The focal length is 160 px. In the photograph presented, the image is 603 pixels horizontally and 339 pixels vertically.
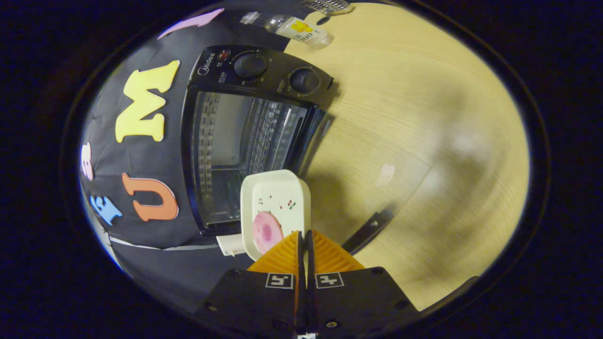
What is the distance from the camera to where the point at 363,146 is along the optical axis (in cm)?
17.8

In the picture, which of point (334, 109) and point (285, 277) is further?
point (334, 109)

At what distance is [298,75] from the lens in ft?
0.480

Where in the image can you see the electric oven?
[245, 141]

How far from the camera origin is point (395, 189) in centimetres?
14.7

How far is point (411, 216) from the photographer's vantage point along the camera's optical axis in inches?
5.03

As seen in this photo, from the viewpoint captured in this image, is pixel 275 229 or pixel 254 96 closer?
pixel 254 96

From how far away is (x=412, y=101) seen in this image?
0.115 m

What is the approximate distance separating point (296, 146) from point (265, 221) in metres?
0.138

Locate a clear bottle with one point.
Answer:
(292, 27)

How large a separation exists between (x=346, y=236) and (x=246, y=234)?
0.519ft

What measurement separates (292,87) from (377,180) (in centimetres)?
16.5

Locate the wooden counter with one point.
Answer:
[424, 94]

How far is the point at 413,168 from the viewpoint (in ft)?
0.423

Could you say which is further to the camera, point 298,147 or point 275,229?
point 298,147

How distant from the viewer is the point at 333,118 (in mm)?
212

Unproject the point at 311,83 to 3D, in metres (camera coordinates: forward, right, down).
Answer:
(0.157, 0.011, -0.129)

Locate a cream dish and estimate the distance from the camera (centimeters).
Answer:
(275, 207), 18.6 centimeters

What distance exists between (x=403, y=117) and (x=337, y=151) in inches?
4.31

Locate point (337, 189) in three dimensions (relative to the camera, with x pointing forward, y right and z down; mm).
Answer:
(215, 52, 26)

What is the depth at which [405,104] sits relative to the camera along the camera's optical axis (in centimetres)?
12.4
